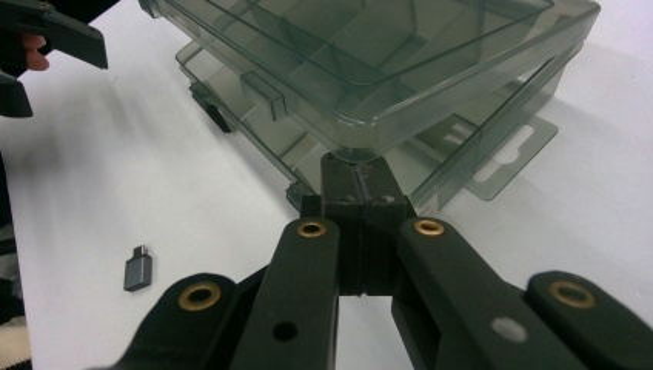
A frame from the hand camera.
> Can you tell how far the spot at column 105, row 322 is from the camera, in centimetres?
19.3cm.
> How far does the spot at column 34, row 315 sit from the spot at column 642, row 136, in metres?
0.352m.
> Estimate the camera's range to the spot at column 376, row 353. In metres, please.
0.141m.
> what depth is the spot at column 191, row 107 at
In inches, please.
10.4in.
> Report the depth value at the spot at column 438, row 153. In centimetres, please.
17.5cm.
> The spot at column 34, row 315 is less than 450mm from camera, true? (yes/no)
Yes.
